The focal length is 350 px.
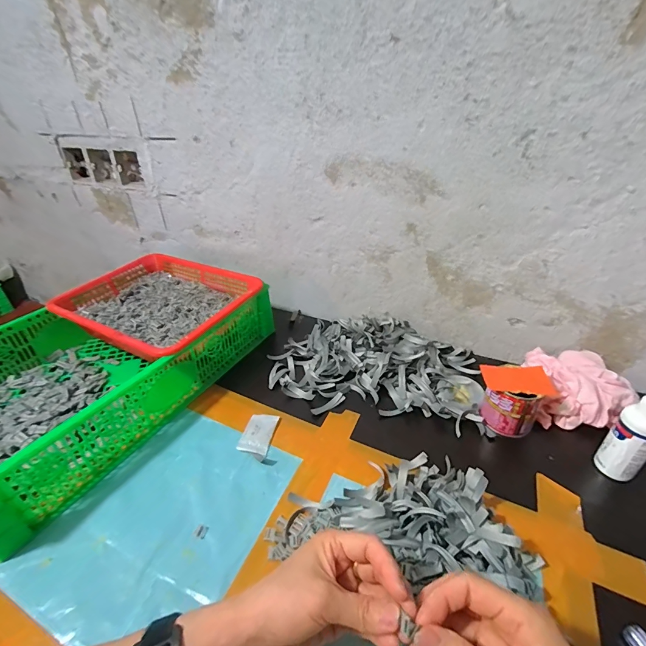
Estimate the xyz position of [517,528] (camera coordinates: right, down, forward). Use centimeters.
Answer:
(20.6, 21.7, 37.4)

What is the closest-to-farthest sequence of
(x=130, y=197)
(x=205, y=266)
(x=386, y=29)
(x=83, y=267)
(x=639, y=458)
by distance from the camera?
(x=639, y=458) < (x=386, y=29) < (x=205, y=266) < (x=130, y=197) < (x=83, y=267)

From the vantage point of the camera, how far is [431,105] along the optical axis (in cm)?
46.9

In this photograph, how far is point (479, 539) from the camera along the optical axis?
1.091 feet

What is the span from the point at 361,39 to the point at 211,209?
40.2cm

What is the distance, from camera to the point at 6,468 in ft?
1.089

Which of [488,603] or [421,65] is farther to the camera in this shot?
[421,65]

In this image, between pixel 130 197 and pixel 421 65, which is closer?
pixel 421 65

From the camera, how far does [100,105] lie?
0.706m

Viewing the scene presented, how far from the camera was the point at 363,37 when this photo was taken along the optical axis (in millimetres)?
463

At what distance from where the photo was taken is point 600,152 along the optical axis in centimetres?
41.8

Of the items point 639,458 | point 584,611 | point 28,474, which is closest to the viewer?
point 584,611

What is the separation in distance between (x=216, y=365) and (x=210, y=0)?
54.6cm

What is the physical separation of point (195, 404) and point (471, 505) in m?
0.391

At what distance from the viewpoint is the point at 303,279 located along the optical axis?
0.703m

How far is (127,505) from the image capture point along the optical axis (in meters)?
0.399

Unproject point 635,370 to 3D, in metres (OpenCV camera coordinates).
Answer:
(0.456, 0.070, 0.517)

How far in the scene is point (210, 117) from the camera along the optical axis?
0.610 m

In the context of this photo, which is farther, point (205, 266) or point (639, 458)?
point (205, 266)

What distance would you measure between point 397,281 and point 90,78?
2.272 feet

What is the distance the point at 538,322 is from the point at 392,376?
0.789ft

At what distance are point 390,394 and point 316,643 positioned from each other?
0.311 m

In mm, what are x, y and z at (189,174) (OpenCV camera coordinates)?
(-263, -293, 699)
